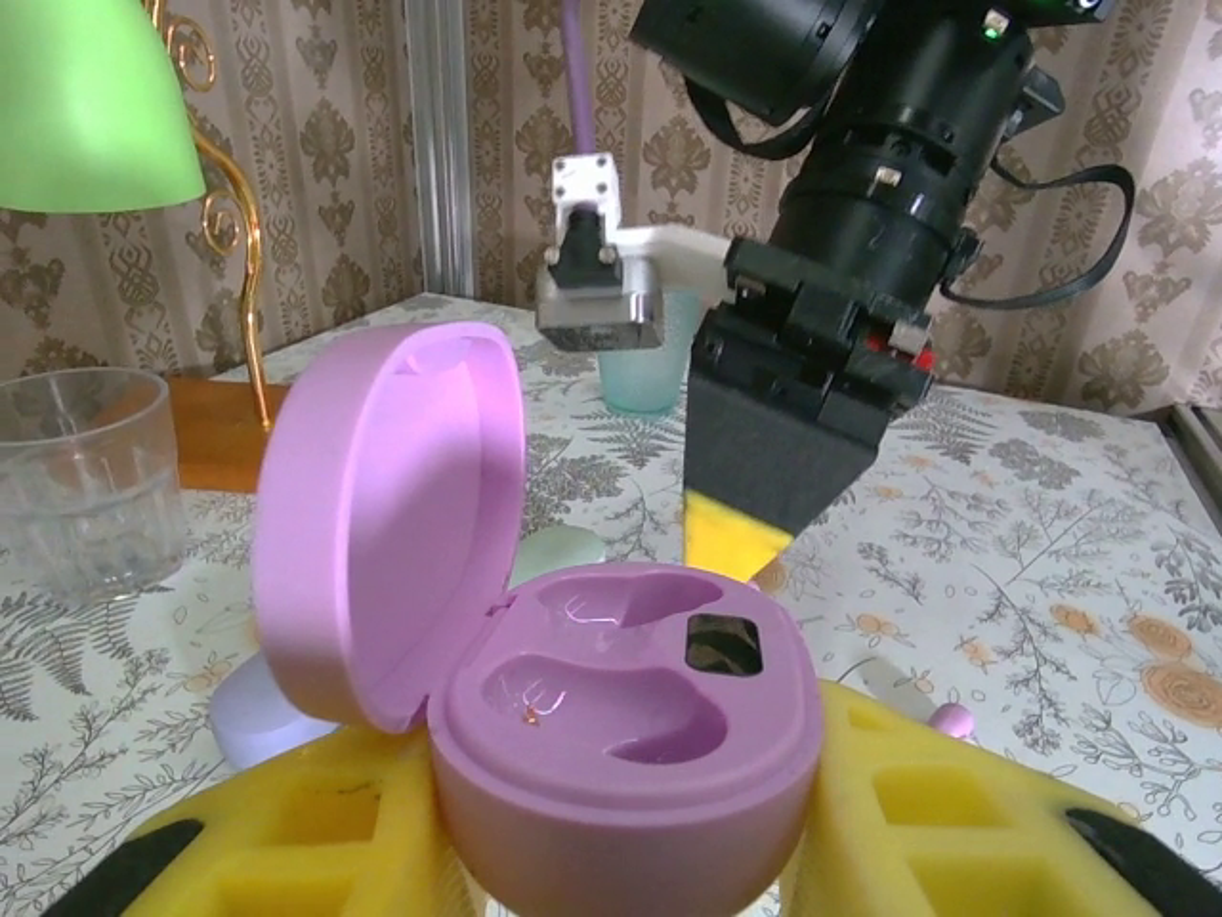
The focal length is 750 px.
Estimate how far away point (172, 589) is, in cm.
35.7
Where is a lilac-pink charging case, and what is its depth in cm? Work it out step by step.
Location: (617, 782)
Opposite edges: (283, 406), (769, 882)
Apparent span = √((769 - 283)² + (882 - 406)²) = 680 px
Actual span ≈ 5.9 cm
Distance from the camera = focal length × actual span / apparent span = 750 × 5.9 / 680 = 6.5 cm
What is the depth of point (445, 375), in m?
0.094
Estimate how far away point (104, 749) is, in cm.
27.4
